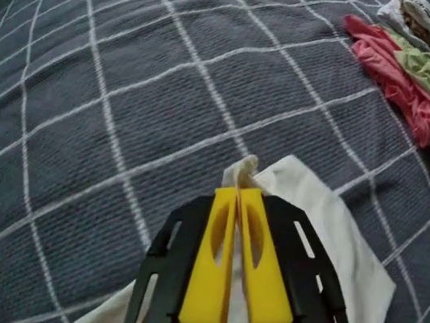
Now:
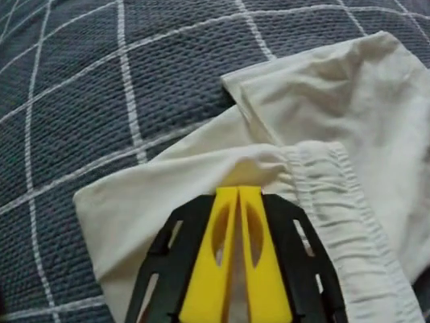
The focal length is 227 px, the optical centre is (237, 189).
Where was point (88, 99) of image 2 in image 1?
[17, 263]
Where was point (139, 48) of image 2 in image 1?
[42, 216]
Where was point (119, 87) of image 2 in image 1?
[35, 257]
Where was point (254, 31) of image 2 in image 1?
[129, 198]
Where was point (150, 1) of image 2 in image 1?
[45, 148]
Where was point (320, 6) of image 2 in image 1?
[202, 140]
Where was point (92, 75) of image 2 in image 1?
[14, 237]
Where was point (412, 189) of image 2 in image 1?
out of view
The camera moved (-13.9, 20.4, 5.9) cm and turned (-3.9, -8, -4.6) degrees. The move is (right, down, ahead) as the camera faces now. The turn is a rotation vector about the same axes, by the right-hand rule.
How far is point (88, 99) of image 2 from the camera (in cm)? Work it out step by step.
In image 1: (17, 263)
Lens distortion: too large to triangulate
Estimated depth ≈ 26.6 cm
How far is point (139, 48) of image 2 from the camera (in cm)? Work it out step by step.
In image 1: (42, 216)
Lens distortion: too large to triangulate
Estimated depth ≈ 27.7 cm
